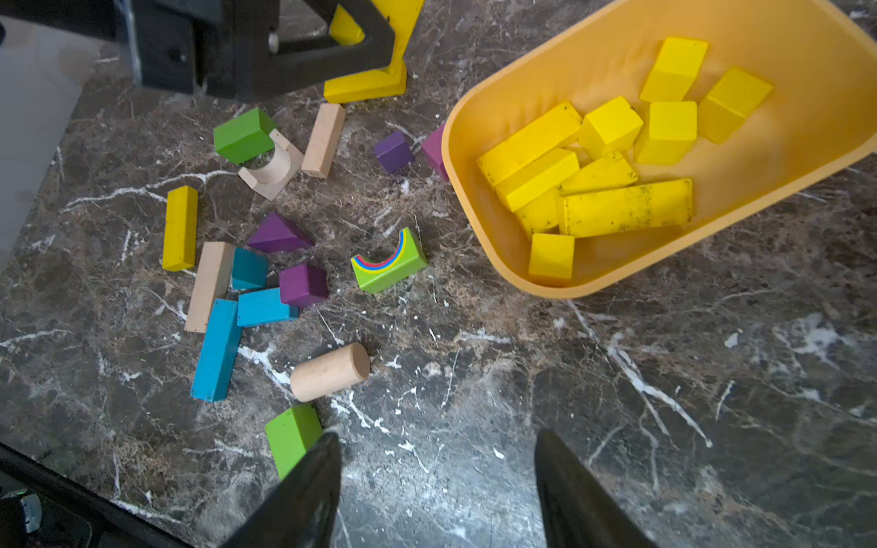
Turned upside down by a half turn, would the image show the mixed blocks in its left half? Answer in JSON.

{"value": "no"}

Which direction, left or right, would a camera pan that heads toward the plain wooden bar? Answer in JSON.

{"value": "left"}

